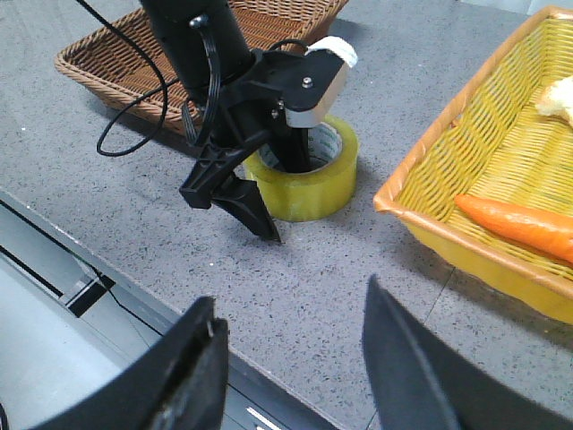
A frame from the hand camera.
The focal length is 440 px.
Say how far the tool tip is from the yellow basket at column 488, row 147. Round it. about 15in
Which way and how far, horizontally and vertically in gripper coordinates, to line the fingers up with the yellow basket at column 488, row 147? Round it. 8in right, 1in down
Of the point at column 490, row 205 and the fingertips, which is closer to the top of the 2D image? the point at column 490, row 205
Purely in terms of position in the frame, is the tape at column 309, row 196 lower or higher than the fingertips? higher
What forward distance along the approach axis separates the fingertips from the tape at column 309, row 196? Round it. about 11in
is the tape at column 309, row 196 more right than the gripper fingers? yes
